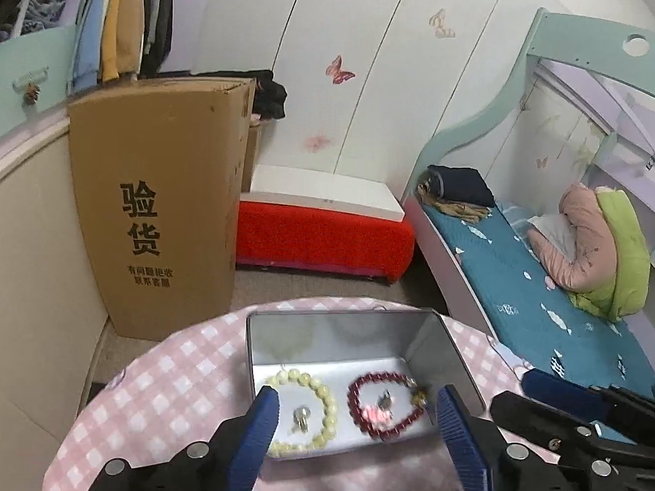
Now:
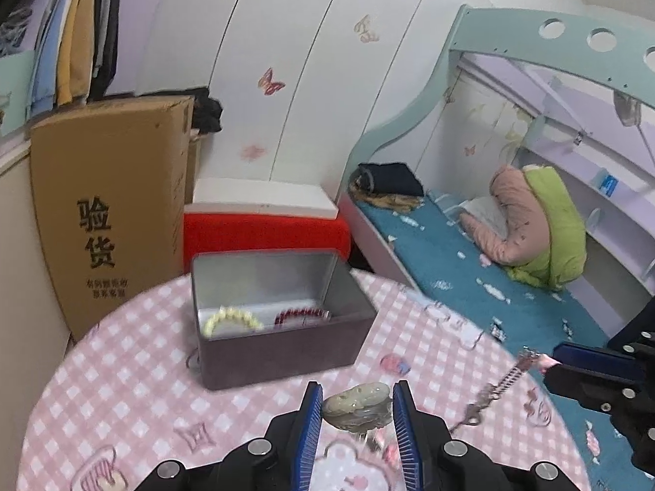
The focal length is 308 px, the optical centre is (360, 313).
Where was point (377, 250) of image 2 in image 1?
[443, 261]
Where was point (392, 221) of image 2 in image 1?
[459, 231]
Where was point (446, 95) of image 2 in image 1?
[522, 102]
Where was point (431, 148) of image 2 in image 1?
[503, 156]
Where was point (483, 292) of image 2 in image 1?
[546, 319]
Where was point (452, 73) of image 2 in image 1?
[528, 79]
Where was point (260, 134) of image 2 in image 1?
[326, 124]
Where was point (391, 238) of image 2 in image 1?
[459, 250]
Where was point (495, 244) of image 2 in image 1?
[561, 267]
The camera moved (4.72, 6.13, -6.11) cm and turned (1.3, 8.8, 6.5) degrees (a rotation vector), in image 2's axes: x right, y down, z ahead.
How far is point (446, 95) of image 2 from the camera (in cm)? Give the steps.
Match in image 1: (522, 102)
Lens distortion: too large to triangulate
Depth ~ 134.4 cm
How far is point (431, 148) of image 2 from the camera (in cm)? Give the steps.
Match in image 1: (503, 156)
Lens distortion: too large to triangulate
Depth ~ 157.7 cm
